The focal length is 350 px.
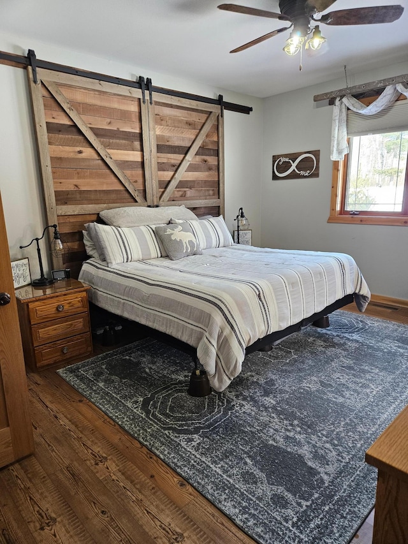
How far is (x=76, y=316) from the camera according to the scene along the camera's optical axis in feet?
9.47

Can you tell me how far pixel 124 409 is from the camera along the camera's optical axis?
2215mm

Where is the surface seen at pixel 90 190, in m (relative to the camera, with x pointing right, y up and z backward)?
(-1.15, 0.83, -3.58)

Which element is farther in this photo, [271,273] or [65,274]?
[65,274]

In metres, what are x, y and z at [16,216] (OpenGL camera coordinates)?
(-1.65, 0.49, -3.11)

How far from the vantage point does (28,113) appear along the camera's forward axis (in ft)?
10.2

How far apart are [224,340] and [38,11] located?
2655 mm

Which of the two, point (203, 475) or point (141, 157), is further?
point (141, 157)

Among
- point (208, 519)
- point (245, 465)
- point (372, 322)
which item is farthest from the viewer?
point (372, 322)

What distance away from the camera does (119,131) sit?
3.72 m

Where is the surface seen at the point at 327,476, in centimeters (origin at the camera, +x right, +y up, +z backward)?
(58, -96, -166)

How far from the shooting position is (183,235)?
3.48 meters

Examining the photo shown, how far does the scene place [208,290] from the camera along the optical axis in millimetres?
2287

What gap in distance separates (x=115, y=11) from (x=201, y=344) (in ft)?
7.99

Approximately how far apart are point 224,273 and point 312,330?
127 cm

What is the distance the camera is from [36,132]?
313cm

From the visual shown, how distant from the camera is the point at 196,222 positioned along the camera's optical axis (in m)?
3.84

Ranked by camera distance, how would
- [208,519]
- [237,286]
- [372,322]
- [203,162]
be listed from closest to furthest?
1. [208,519]
2. [237,286]
3. [372,322]
4. [203,162]

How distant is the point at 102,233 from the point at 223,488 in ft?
7.75

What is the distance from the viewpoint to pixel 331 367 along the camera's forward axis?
269 centimetres

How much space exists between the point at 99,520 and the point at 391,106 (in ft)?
14.4

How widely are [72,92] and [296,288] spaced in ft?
8.99

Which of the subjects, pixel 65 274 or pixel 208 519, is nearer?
pixel 208 519
